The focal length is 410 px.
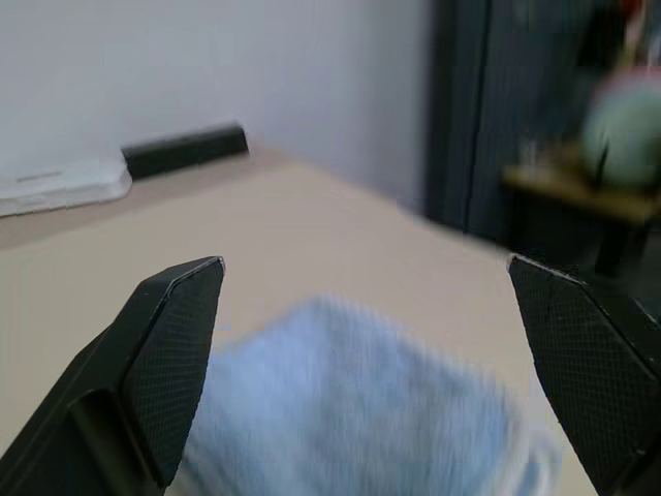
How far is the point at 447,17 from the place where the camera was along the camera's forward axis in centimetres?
81.4

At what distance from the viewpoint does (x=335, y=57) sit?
2.579ft

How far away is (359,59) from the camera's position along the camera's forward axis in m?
0.816

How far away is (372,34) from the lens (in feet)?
2.671

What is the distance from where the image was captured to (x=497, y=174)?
90.4 centimetres

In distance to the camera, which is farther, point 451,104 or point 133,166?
point 451,104

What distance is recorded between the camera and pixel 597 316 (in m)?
0.070

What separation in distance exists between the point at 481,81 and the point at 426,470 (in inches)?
31.32

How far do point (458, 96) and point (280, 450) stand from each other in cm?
80.7

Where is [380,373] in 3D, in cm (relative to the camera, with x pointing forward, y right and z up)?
(22.7, 3.0, -7.0)

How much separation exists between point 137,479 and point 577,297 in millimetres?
81

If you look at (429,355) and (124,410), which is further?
(429,355)

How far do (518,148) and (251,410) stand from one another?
899 millimetres

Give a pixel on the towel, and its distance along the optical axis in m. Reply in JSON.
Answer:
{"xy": [360, 413], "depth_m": 0.202}

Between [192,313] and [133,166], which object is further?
[133,166]

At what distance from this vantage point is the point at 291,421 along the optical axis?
7.95 inches

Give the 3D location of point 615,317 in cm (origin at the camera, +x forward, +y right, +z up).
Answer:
(6.7, 4.8, -1.2)

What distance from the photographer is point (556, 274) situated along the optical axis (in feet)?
0.272
